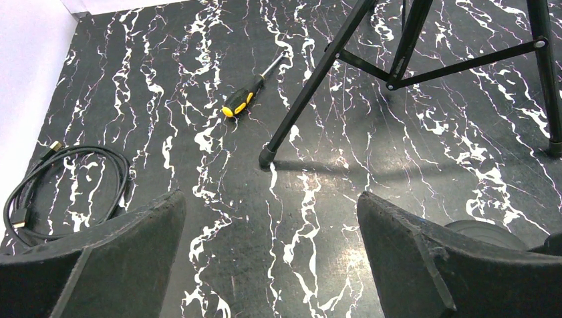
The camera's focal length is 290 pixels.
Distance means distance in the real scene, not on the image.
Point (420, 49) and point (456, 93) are 10.0 cm apart.
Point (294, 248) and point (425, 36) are 40.3 cm apart.
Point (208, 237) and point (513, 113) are 42.9 cm apart.
